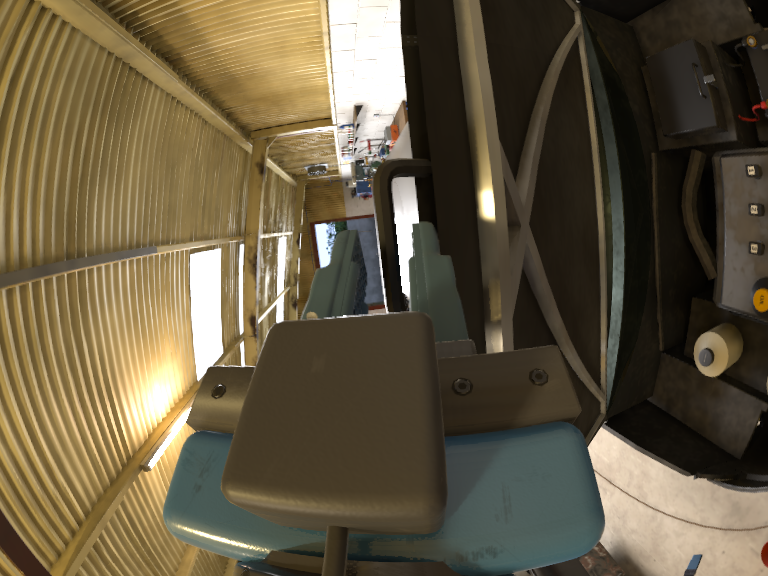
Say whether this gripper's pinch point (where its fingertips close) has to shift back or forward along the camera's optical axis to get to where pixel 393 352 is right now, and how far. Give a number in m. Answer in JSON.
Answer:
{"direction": "back", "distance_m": 0.107}

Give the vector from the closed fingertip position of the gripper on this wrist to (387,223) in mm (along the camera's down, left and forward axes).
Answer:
(-12, 0, -7)

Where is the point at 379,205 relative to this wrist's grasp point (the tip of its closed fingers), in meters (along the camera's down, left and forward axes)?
(-0.020, 0.004, -0.009)

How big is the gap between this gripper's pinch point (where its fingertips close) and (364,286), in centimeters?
2.2

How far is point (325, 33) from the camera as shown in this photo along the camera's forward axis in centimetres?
203.3

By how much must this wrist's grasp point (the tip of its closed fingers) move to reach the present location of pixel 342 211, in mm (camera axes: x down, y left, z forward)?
(-2810, 1537, 11489)

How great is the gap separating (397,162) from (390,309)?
73 mm

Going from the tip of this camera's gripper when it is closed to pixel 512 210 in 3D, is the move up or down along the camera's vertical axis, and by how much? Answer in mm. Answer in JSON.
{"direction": "up", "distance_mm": 48}

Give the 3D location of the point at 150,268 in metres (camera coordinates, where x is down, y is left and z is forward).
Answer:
(-0.178, 2.132, 2.411)

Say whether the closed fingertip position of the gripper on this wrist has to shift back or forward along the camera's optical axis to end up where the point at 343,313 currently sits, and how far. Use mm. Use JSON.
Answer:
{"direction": "back", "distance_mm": 51}

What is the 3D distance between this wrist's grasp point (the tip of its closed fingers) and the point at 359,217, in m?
11.83

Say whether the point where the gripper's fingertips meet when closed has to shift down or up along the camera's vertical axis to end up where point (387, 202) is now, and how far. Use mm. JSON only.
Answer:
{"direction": "up", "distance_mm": 22}

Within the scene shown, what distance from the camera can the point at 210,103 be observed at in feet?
9.91

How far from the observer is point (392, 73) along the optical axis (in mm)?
3004

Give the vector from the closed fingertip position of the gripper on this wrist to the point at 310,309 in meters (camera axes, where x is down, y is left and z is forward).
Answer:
(0.026, 0.027, -0.048)

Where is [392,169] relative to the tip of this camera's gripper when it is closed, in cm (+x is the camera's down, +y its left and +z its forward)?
(-3.8, -0.2, -1.0)

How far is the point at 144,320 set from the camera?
7.591ft

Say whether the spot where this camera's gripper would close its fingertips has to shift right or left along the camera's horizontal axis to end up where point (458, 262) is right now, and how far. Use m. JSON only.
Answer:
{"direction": "right", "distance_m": 0.042}
